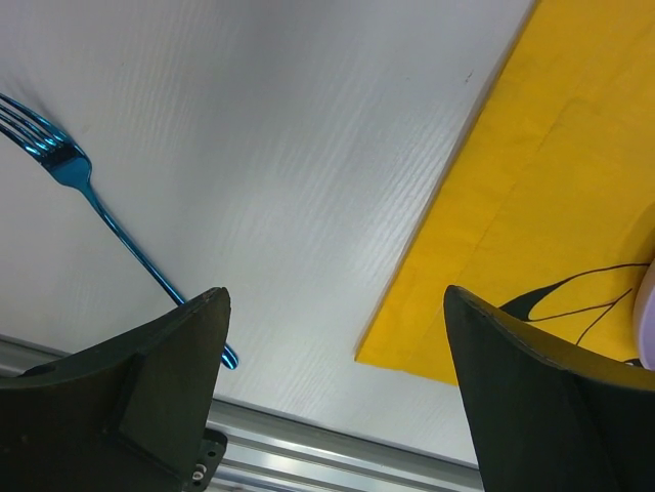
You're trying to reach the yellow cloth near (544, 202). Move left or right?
right
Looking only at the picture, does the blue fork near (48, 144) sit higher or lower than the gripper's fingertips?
higher
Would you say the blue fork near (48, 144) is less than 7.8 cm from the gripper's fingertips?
no
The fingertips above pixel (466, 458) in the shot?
yes
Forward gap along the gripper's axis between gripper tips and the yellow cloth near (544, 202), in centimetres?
10.2 cm
